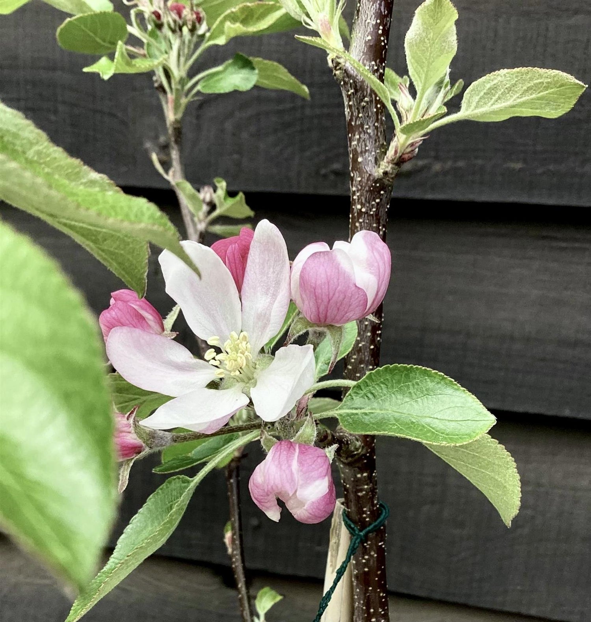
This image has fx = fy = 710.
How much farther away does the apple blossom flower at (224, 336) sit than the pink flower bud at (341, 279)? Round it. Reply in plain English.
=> By about 0.02 m.
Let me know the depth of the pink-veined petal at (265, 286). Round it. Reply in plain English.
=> Close to 0.16 m.
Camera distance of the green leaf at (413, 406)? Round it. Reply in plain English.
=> Maybe 0.15 m.
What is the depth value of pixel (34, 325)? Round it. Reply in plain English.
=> Roughly 0.09 m from the viewpoint.
